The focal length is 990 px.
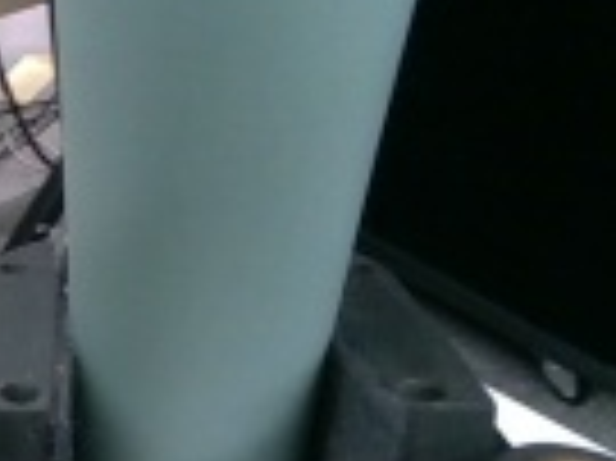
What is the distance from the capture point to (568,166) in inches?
35.12

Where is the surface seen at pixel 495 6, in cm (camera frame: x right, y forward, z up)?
(14.6, 87.8, 18.3)

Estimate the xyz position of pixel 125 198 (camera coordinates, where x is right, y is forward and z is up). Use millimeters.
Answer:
(-14, 74, 2)

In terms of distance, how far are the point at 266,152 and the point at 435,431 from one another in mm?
26

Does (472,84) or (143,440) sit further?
(472,84)

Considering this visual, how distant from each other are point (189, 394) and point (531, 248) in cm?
87.4

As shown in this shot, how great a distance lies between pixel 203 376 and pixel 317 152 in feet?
0.072

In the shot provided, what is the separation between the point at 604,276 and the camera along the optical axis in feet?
2.968

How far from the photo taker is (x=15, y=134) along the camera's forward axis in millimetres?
1923

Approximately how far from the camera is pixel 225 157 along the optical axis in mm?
71

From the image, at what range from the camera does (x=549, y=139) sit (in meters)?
0.892

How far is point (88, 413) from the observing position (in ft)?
0.290

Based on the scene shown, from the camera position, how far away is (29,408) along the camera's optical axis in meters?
0.073

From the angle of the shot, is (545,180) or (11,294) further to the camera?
(545,180)

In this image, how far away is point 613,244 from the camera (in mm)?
890

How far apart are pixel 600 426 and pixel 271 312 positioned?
1.533 m
